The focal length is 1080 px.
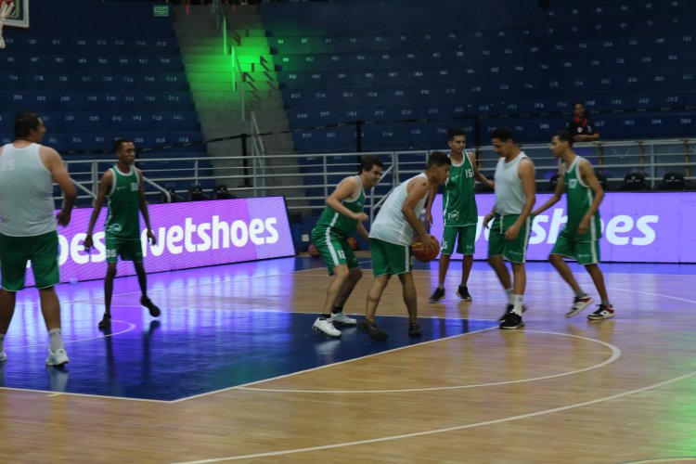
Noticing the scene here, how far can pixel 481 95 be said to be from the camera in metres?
25.0

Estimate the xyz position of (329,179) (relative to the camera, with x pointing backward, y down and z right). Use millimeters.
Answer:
(-23875, -1160, -400)

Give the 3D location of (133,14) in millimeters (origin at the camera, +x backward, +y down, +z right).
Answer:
(-28391, -5725, -5652)

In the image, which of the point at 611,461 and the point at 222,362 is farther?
the point at 222,362

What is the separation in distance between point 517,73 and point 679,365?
17.6 metres

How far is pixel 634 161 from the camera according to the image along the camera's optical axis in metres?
20.1

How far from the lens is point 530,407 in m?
6.77

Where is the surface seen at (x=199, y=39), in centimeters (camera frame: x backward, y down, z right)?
(-2794, -498, -383)

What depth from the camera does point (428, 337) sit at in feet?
32.1

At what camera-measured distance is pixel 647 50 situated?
23984mm

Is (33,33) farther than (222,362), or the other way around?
(33,33)

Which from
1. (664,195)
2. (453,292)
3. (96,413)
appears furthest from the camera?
(664,195)

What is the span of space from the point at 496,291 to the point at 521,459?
7.79m

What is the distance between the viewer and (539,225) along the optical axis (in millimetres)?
17141

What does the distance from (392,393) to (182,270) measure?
33.6ft

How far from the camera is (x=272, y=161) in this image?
82.8 feet

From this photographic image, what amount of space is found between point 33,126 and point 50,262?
1.05 meters

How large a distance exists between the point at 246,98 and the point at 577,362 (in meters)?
19.4

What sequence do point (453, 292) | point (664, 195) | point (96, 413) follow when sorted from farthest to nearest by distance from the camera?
point (664, 195) → point (453, 292) → point (96, 413)

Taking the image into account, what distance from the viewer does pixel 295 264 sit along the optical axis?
17875mm

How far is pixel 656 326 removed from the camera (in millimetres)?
10172

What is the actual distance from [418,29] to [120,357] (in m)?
20.3

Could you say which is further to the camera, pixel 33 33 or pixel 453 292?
pixel 33 33
